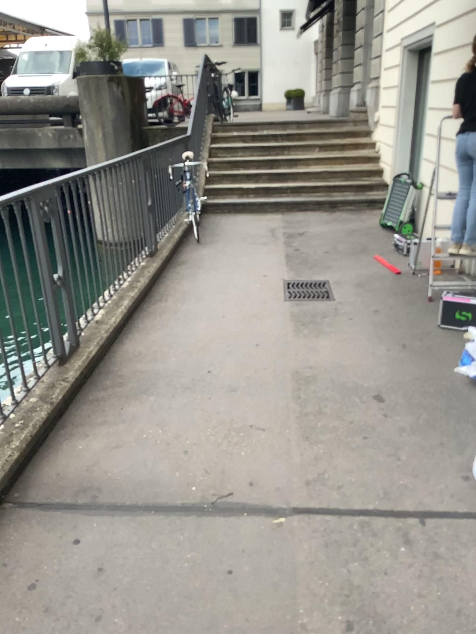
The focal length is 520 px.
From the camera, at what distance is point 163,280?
16.3 feet

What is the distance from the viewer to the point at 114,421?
107 inches

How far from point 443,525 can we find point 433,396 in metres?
1.00

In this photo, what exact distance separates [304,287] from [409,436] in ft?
7.40

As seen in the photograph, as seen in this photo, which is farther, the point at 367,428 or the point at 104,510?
the point at 367,428

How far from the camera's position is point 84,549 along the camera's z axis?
1.92 meters

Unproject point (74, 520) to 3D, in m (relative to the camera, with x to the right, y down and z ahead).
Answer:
(-0.64, 0.83, 2.06)

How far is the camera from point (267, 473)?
2303 mm

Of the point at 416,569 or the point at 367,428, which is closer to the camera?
the point at 416,569

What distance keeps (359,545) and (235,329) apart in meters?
2.09

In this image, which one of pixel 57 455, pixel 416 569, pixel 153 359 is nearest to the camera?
pixel 416 569

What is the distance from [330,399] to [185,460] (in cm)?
91

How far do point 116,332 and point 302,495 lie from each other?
2142 mm

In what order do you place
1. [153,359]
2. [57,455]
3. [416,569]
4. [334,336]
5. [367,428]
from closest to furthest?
1. [416,569]
2. [57,455]
3. [367,428]
4. [153,359]
5. [334,336]

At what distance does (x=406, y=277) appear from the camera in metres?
4.85

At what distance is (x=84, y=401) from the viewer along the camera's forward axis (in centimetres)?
292

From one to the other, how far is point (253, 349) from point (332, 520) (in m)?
1.60

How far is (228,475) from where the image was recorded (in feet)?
7.52

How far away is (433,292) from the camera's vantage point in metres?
4.26

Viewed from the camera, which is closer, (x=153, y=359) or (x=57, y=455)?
(x=57, y=455)

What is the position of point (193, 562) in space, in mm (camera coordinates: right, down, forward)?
(-155, 900, 1856)

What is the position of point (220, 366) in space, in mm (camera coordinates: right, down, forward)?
(-102, 356, 3275)

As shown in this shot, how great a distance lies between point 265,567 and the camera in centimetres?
183
